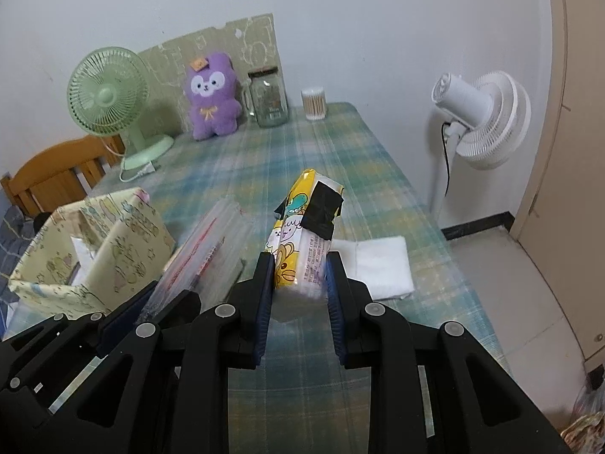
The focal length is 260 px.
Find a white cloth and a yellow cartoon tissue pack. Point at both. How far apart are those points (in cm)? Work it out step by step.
White cloth: pixel (379, 263), depth ≈ 22.6 cm
Yellow cartoon tissue pack: pixel (299, 242), depth ≈ 11.1 cm
Offset in the image plane ≈ 8.5 cm
Depth offset = 22.6 − 11.1 = 11.5 cm
Straight-line distance = √(offset in the image plane² + depth offset²) = √(8.5² + 11.5²) = 14.3 cm
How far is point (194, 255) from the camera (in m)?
0.14
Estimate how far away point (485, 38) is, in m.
0.57
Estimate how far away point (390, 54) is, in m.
0.63
